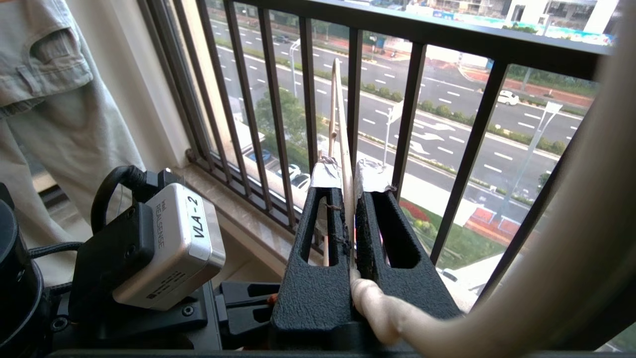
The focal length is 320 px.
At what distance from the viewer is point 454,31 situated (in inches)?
15.11

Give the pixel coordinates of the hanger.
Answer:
(342, 149)

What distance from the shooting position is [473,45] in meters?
0.376

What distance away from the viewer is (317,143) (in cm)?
74.6
